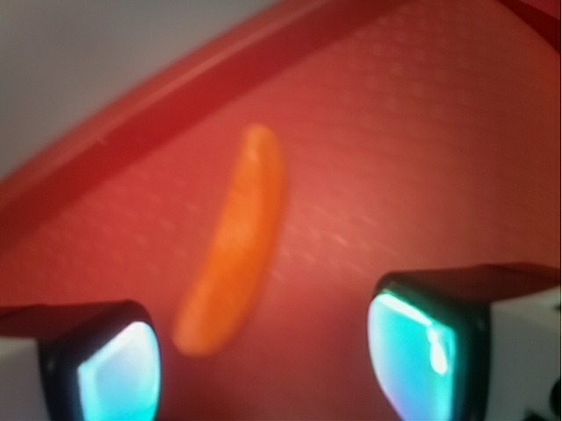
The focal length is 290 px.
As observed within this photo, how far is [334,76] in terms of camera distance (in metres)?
0.11

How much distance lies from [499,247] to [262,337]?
8.4 centimetres

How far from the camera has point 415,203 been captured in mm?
97

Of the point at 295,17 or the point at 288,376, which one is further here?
the point at 295,17

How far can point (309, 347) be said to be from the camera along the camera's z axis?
0.302 ft

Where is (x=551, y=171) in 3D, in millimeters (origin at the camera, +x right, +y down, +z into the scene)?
(103, -16, 94)

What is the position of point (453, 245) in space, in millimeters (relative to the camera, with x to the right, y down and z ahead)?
(62, 10, 93)

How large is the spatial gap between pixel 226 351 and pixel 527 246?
4.20 inches

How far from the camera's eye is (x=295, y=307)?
9.5 centimetres

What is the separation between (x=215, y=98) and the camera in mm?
113

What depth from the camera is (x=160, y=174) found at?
0.362 feet

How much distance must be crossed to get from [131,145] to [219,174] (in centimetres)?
3.9

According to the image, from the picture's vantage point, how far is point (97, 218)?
4.32 inches

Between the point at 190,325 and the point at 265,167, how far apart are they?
60 mm

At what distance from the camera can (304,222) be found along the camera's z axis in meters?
0.10

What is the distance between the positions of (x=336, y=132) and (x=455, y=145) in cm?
4.3

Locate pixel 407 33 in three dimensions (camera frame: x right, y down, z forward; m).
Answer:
(0.057, -0.074, 0.111)

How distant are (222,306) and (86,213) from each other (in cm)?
6.6

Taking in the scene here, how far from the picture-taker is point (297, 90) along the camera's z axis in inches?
4.37
